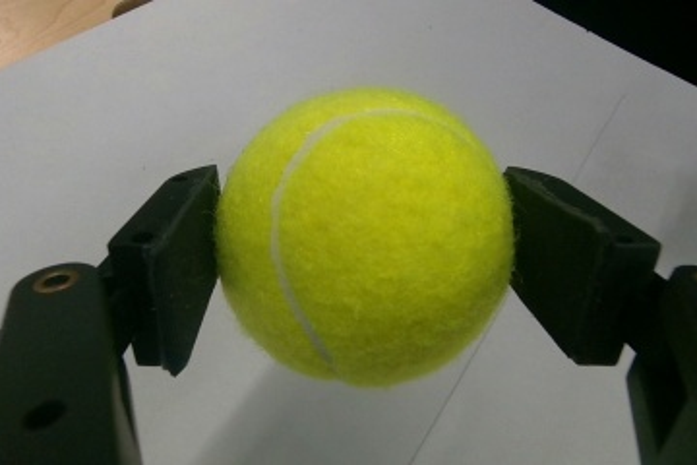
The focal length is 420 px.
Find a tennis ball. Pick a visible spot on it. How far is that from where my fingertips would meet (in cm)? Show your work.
Where the fingertips would meet: at (351, 214), depth ≈ 10.8 cm
Tennis ball: at (364, 235), depth ≈ 8.2 cm
Ahead = object depth − fingertip depth = 8.2 − 10.8 = -2.6 cm
Right of the fingertips ≈ 0.1 cm
Down from the fingertips ≈ 0.5 cm
Total distance = √(ahead² + right² + down²) = √((-2.6)² + 0.1² + 0.5²) = 2.6 cm
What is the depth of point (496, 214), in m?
0.091
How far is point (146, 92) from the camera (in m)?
0.248
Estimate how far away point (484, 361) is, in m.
0.198
